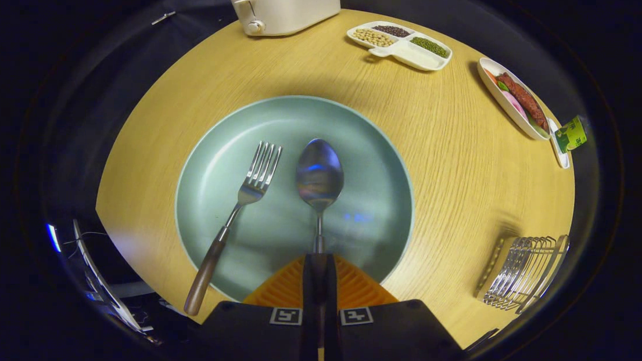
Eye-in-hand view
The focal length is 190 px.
1. Straight-line distance, the brown wooden handle at <207, 269> to the steel spoon at <320, 177> in millimetres?
About 132 mm
2. How far is the steel spoon at <320, 177> from where the picture was taken in millimetres?
About 150 mm
3. Measure the spot at <429, 118> to the pale green plate at <375, 159>, straight line. Use millimetres.
About 99 mm
4. The brown wooden handle at <207, 269> — depth in millimetres?
About 122 mm
5. Along the viewing direction, how far away is the pale green plate at <375, 159> in millimetres?
About 154 mm
6. Camera distance of the spot at <354, 262> in millimetres?
About 140 mm
7. How far apart, point to point, are the spot at <164, 176> and the spot at <354, 262> in millimetres?
About 244 mm
